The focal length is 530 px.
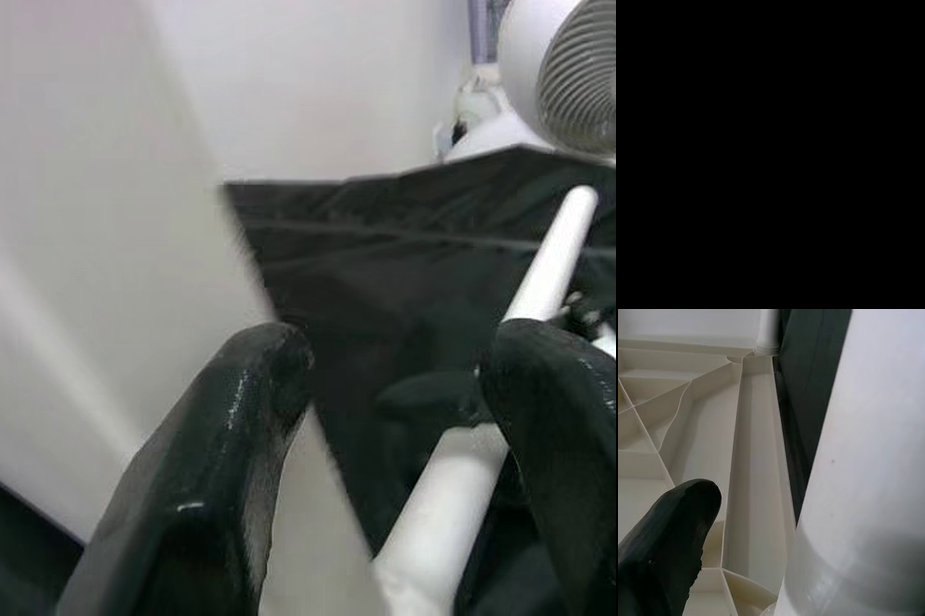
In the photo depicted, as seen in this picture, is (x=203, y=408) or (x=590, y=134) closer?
(x=203, y=408)

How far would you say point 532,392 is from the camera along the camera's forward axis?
0.077 metres

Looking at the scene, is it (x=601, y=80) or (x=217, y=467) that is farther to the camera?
(x=601, y=80)

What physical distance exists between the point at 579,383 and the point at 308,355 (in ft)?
0.149

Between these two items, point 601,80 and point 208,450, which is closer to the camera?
point 208,450

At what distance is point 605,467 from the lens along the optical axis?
58mm

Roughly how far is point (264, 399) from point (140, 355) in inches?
0.95

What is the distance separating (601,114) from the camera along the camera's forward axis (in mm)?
694

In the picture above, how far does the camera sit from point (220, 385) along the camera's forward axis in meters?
0.072

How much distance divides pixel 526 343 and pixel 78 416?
71 millimetres

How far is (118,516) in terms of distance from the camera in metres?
0.062

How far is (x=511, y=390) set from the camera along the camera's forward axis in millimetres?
85

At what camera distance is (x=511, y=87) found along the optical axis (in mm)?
729

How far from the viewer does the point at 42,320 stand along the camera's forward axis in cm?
7.6

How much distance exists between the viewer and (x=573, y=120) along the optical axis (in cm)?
70.3

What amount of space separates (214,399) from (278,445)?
1.7cm

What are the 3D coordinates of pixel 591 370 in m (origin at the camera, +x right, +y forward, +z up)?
(0.038, 0.068, -0.008)

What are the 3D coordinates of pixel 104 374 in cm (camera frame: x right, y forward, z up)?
(-3.1, 8.2, -1.0)

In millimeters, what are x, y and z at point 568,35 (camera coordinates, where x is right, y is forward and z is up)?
(325, 628, 342)

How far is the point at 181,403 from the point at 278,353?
1.8cm

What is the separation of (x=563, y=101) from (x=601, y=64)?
6.0 centimetres
